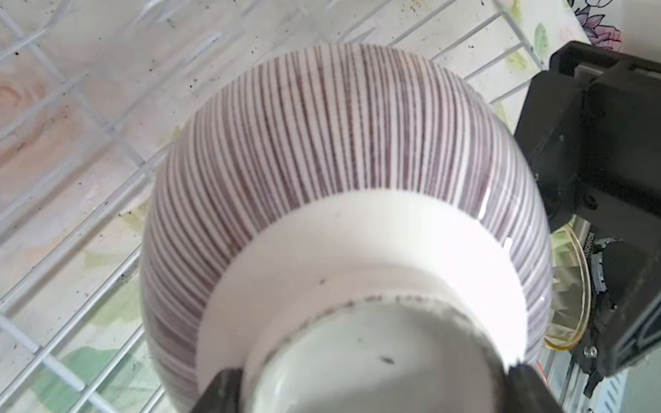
| the point at (643, 76) range from camera | 17.6 centimetres |
| the point at (437, 408) range from camera | 10.1 centimetres |
| the point at (287, 148) range from camera | 10.3 centimetres |
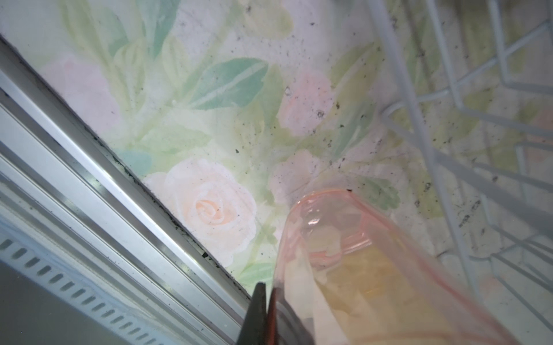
| the point at (128, 218) range from camera | 15.7 centimetres |
| the point at (501, 128) range from camera | 14.1 centimetres |
| the point at (342, 102) range from camera | 12.9 centimetres |
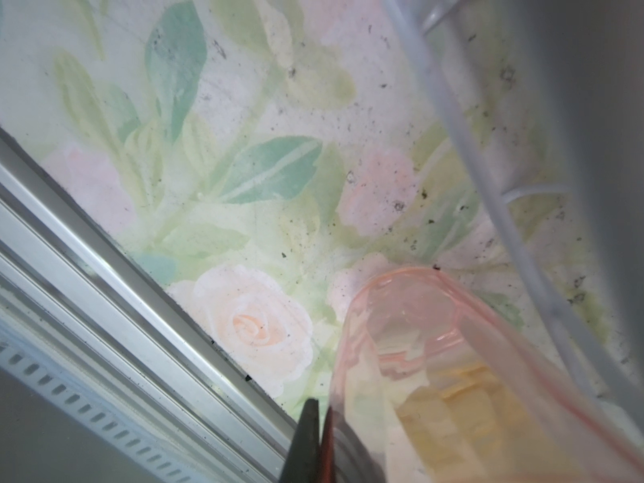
| the point at (242, 397) range from camera | 18.7 centimetres |
| the point at (185, 61) range from camera | 11.3 centimetres |
| the point at (451, 155) range from camera | 11.9 centimetres |
